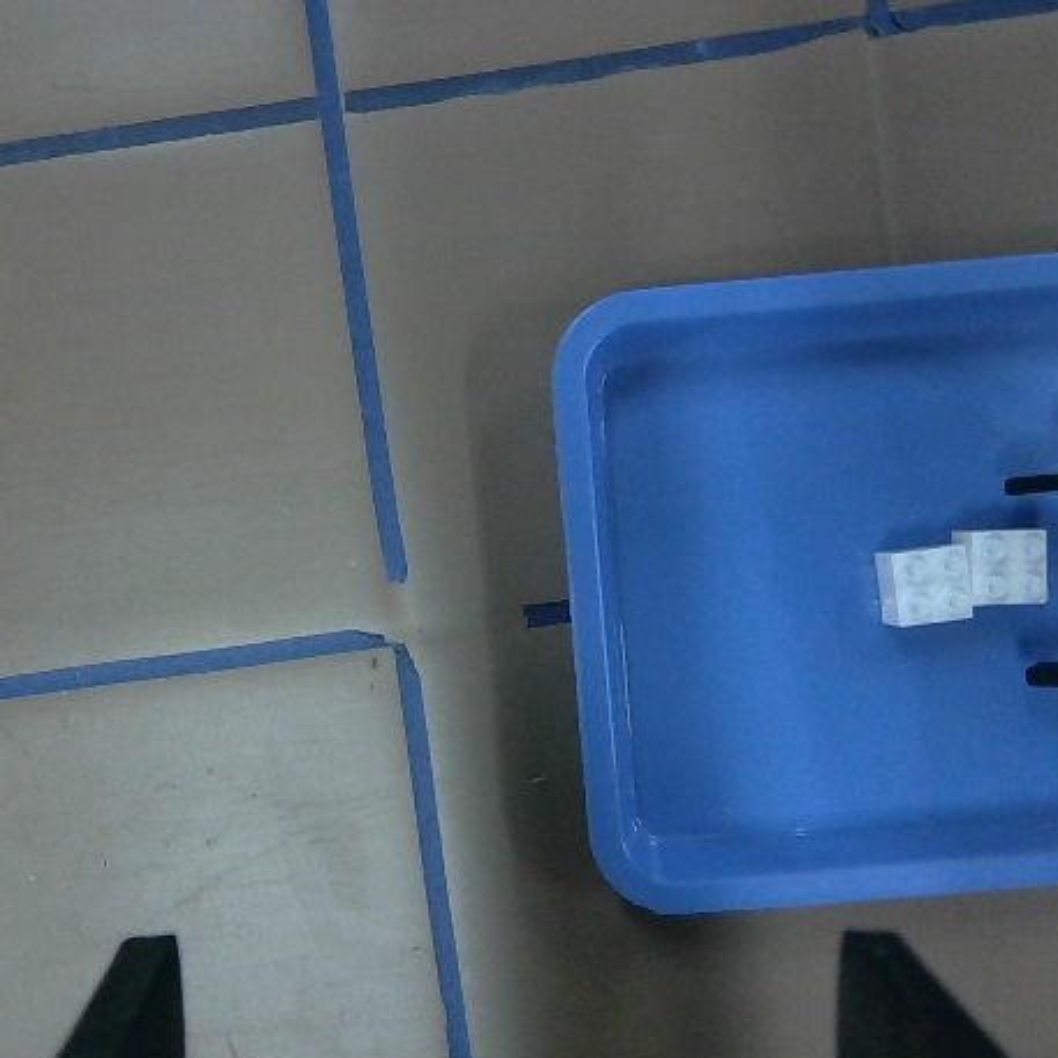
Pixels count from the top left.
Q: What's the distance from my viewpoint to the block at (x=922, y=579)? Roughly is fine. Say it as you would aloud.
A: forty-six centimetres
Q: How wide is the block at (x=922, y=579) where the fingers would close on it? Roughly is fine. Say it as you would aloud.
A: four centimetres
